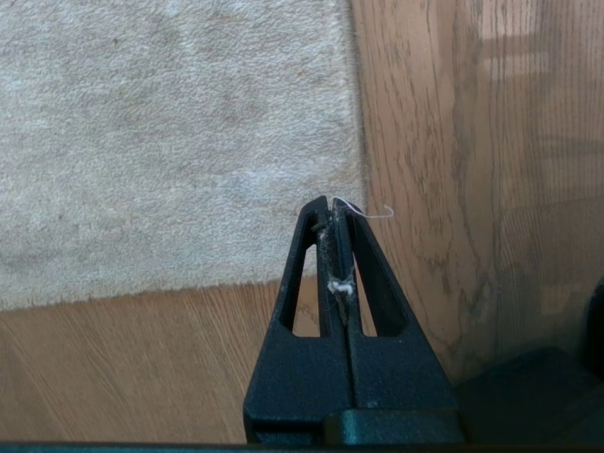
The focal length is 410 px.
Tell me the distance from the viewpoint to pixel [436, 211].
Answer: From the look of it, pixel [436, 211] is 45.7cm from the camera.
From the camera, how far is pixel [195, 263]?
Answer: In camera coordinates, pixel [195, 263] has a depth of 47.1cm.
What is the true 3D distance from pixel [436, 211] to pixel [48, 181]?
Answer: The vector from pixel [436, 211] to pixel [48, 181] has a length of 43.0cm.
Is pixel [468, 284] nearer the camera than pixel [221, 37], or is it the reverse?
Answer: Pixel [468, 284] and pixel [221, 37] differ in depth, and the closer of them is pixel [221, 37].
